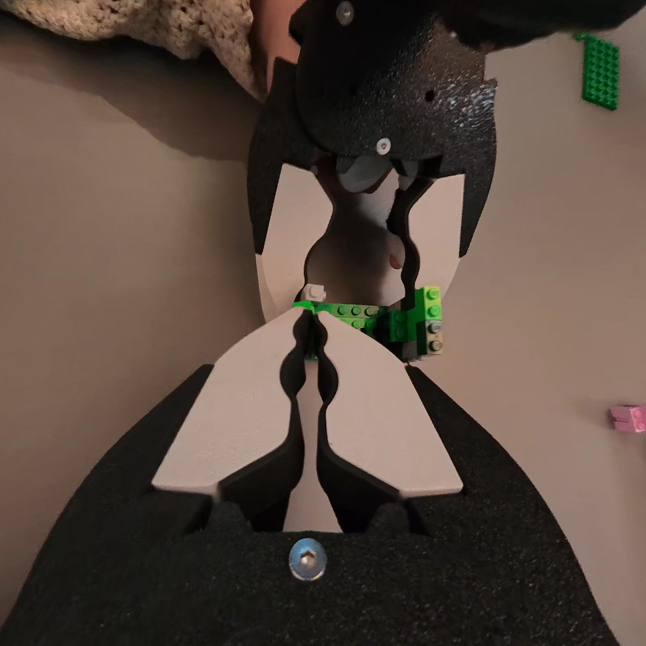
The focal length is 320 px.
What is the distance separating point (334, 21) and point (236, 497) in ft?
0.487

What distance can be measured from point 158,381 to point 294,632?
16.1 centimetres

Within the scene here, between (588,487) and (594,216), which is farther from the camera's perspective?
(594,216)

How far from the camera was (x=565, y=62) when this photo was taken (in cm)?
29.6

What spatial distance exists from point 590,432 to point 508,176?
7.79 inches

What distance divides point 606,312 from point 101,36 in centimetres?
38.5

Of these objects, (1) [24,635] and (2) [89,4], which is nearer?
(1) [24,635]

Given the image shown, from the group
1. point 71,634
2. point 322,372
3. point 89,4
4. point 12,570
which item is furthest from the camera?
point 89,4

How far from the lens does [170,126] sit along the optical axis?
0.204m

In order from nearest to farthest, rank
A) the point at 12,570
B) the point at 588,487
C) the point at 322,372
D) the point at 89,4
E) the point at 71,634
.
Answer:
the point at 71,634 < the point at 322,372 < the point at 12,570 < the point at 89,4 < the point at 588,487

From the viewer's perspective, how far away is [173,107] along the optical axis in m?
0.207

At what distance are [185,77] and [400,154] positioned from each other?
16.8 centimetres

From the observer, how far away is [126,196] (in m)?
0.190

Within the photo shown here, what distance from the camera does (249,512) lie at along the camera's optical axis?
68 millimetres

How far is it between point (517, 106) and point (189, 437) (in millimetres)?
340

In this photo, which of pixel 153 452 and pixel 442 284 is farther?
pixel 442 284

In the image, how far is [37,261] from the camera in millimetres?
172

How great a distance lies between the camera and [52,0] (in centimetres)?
18.7

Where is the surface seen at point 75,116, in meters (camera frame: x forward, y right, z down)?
(0.192, -0.148, -0.122)

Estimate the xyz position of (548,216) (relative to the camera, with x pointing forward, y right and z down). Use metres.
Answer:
(0.260, 0.173, -0.081)

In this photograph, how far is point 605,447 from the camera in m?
0.232

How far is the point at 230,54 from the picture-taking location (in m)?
0.184

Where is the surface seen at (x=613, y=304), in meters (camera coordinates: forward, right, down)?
(0.258, 0.224, -0.012)
